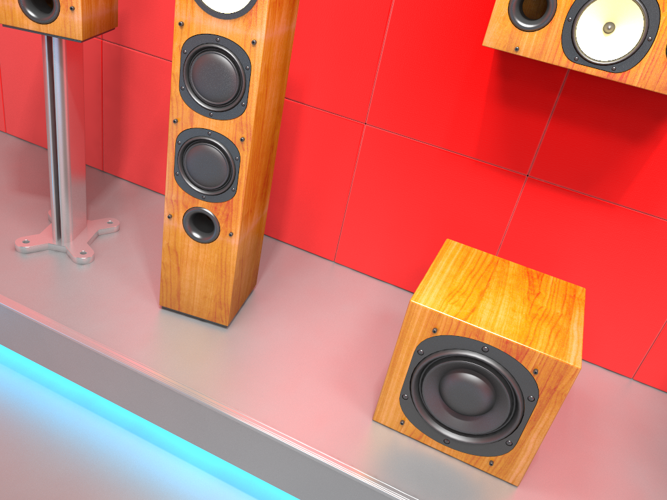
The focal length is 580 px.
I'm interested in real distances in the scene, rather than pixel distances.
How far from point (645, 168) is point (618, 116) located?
16 cm

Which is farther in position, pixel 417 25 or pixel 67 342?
pixel 417 25

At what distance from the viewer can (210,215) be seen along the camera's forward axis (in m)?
1.42

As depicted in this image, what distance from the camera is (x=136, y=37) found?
1952 millimetres

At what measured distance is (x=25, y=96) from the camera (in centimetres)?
226

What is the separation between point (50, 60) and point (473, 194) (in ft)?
3.97

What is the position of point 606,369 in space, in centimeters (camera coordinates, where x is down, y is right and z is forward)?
(37, 83, 176)

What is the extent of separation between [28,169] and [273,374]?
1.35 metres

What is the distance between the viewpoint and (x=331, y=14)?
65.5 inches

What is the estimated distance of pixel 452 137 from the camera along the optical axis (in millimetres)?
1666

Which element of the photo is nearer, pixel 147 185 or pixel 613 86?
pixel 613 86

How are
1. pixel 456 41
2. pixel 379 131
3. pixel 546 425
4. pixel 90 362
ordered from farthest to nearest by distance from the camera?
pixel 379 131 > pixel 456 41 > pixel 90 362 > pixel 546 425

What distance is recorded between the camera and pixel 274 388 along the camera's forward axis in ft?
4.68

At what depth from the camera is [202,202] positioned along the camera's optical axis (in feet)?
4.64

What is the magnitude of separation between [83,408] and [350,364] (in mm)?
739

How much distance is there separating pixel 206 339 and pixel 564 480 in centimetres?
94

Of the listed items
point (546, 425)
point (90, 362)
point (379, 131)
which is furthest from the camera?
point (379, 131)

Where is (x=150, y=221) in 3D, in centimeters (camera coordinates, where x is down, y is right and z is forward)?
(-10, -64, 200)

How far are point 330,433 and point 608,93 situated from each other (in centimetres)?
109

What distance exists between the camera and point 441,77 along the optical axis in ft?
5.29

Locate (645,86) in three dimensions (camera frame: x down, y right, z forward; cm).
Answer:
(-35, 66, 123)

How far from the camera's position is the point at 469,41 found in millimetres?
1547

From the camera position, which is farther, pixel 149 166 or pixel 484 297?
pixel 149 166
